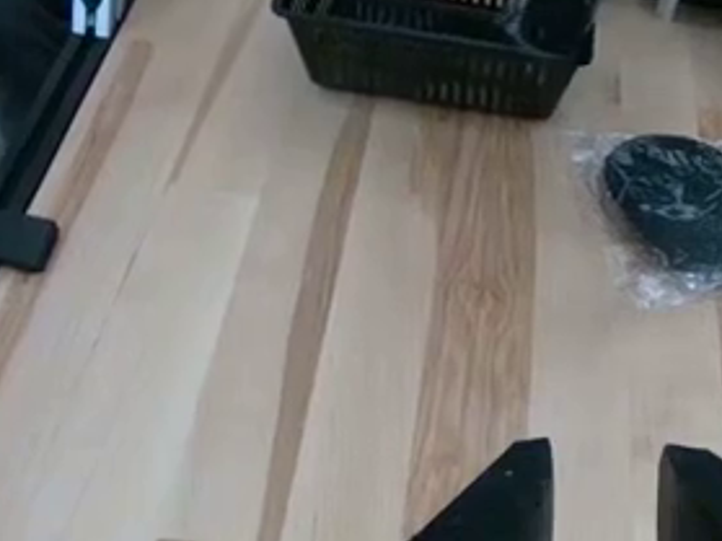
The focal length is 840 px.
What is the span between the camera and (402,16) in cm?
49.8

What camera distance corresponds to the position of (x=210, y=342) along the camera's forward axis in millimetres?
369

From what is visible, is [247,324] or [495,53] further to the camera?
[495,53]

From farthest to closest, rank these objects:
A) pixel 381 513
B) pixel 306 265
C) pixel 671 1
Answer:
pixel 671 1 > pixel 306 265 > pixel 381 513

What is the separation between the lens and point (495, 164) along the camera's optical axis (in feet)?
1.417

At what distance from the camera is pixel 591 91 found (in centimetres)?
46.5

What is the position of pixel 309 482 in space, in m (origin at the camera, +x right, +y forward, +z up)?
(-0.019, 0.329, -0.082)

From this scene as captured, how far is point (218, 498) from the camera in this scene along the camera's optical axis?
32.7cm

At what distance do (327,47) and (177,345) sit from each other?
16.7 centimetres

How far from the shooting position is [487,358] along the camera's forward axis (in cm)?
36.1

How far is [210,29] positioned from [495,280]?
22.2cm

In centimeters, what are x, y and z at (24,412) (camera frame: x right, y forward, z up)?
(-12.7, 35.1, -5.6)

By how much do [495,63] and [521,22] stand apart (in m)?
0.028

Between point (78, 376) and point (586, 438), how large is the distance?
8.13 inches

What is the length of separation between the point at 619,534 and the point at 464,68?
0.238m

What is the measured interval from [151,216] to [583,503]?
23.4 centimetres

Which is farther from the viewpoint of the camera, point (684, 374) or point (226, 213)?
point (226, 213)

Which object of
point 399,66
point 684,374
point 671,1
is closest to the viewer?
point 684,374

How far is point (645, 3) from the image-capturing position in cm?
51.6

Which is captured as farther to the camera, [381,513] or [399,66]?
[399,66]

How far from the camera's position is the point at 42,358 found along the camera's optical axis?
36.6 cm

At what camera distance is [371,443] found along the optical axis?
338 mm

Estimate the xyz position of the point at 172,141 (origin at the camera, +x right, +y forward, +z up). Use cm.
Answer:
(-8.9, 44.1, 6.2)
